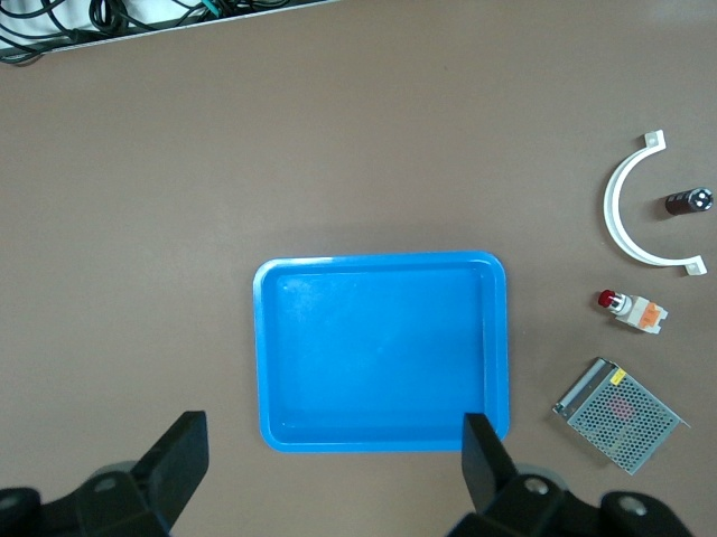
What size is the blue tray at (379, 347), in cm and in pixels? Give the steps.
Actual size: about 33.2 cm
Edge pixels: (257, 357), (506, 349)
Size in pixels = sqrt((506 - 257)^2 + (357 - 349)^2) = 249 px
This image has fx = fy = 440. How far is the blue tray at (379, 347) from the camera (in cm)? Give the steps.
Depth = focal length * actual size / size in pixels = 440 * 33.2 / 249 = 58.7 cm
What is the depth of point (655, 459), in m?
0.591
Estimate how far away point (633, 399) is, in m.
0.551
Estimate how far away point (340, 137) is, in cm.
60.2
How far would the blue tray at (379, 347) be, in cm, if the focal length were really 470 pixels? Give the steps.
Depth = focal length * actual size / size in pixels = 470 * 33.2 / 249 = 62.7 cm
